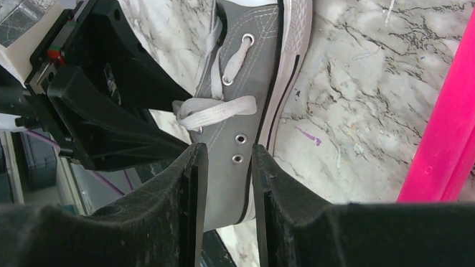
Question: How much more must the gripper move forward for its fingers to be level with the shoe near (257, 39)?
A: 190 mm
B: 404 mm
C: 89 mm
D: 42 mm
Answer: C

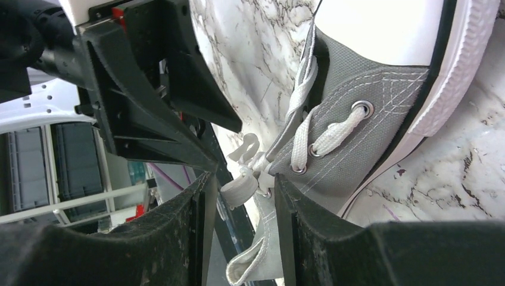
Question: How much more must the gripper move forward for its fingers to be level with the shoe (millimetres)?
Answer: 12 mm

